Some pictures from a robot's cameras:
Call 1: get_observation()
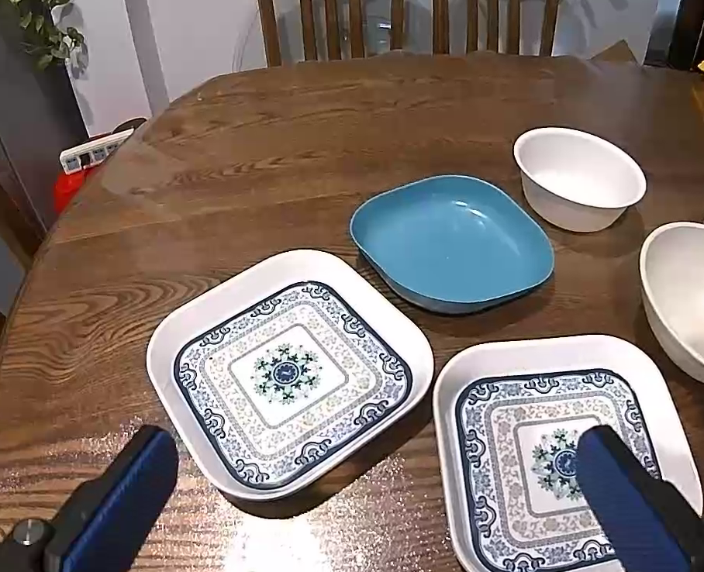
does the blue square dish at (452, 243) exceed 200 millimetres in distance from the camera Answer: Yes.
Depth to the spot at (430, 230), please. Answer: About 360 millimetres.
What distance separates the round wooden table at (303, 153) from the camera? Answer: About 454 millimetres.
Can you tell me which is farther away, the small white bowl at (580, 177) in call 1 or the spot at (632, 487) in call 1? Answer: The small white bowl at (580, 177) in call 1.
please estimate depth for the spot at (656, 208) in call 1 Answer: About 384 millimetres.
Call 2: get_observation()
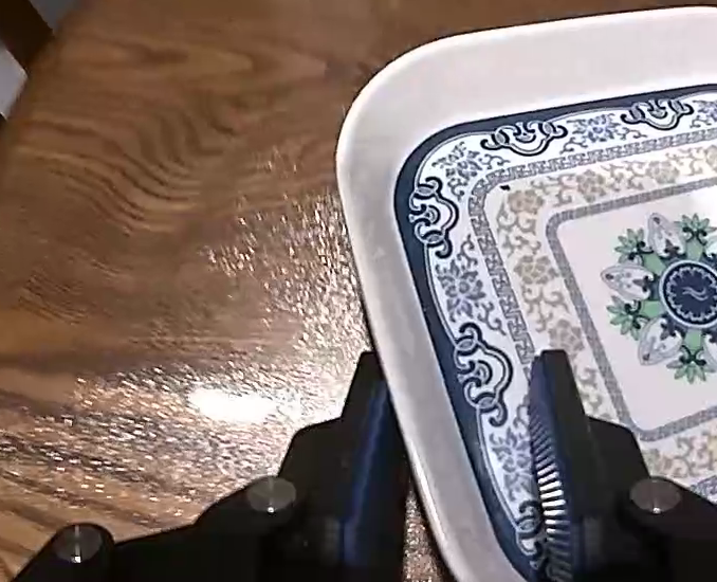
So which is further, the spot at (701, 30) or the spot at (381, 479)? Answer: The spot at (701, 30).
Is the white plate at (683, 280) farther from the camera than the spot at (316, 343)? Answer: No.
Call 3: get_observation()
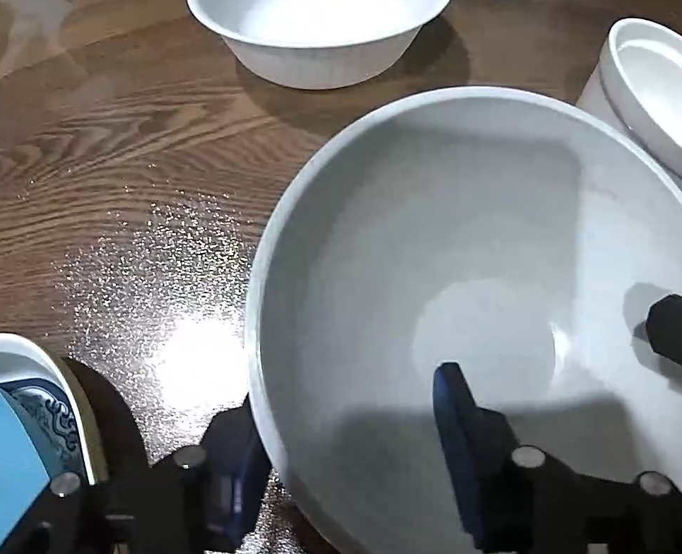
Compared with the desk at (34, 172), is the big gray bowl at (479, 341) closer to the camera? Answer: Yes.
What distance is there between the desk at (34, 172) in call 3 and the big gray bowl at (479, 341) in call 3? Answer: About 218 millimetres.
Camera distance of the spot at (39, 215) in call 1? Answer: About 1055 millimetres.
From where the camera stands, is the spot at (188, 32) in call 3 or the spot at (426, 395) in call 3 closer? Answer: The spot at (426, 395) in call 3.
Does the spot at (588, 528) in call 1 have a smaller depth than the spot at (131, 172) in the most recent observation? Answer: No.
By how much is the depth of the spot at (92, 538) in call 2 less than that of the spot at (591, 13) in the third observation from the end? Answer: 1224 millimetres.
